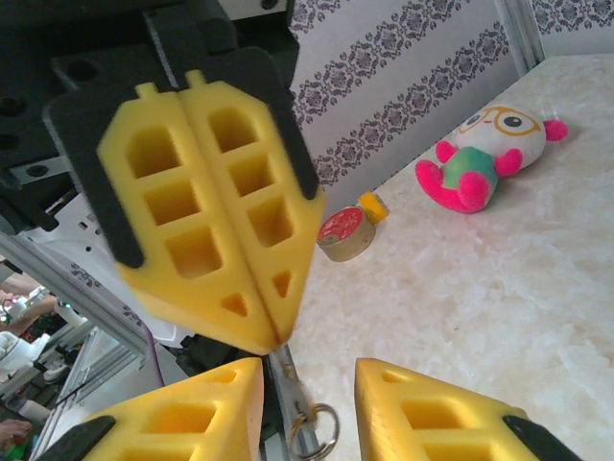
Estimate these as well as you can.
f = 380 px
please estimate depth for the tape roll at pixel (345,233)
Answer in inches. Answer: 24.3
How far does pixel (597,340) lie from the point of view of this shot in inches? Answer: 12.7
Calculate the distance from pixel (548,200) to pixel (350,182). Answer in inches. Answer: 15.8
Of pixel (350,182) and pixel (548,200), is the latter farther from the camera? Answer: No.
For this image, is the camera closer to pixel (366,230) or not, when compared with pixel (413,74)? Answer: Yes.
